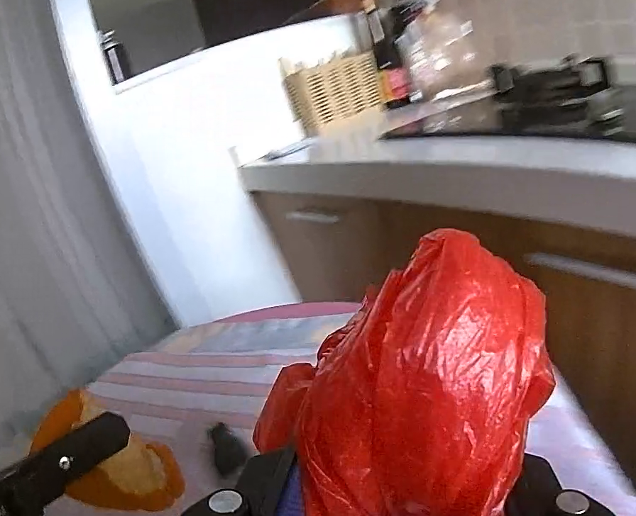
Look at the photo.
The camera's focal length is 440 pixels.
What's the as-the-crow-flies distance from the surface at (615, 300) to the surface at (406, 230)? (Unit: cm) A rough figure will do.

It's about 27 centimeters.

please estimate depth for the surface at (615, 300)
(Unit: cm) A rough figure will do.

Estimated at 33 centimeters.

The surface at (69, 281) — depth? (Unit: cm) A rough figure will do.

It's 102 centimeters away.

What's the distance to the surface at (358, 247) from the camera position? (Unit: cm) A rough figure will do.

66 centimeters.

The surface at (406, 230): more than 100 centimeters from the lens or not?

No

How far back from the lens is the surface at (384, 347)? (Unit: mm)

That's 86 millimeters.

